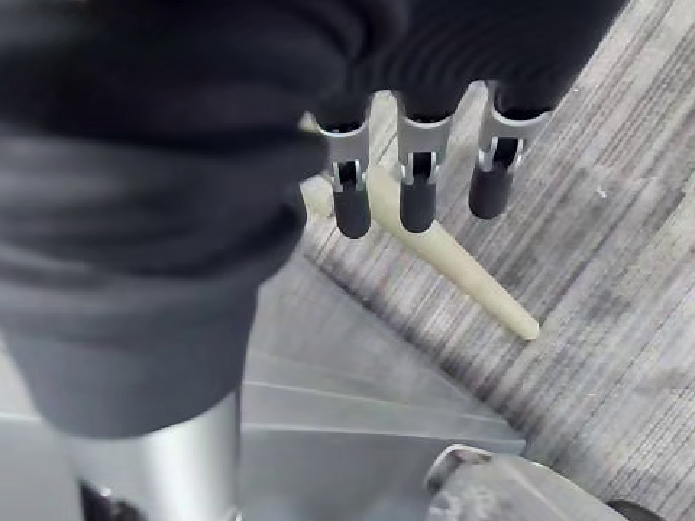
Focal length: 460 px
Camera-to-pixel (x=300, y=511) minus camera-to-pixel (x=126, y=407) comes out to 6 inches.
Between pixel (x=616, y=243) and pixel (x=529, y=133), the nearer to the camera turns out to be pixel (x=529, y=133).
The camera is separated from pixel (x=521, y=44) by 3 inches.
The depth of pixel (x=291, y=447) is 8 inches.
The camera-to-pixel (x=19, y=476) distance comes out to 5 inches.
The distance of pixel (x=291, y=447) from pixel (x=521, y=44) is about 7 inches.
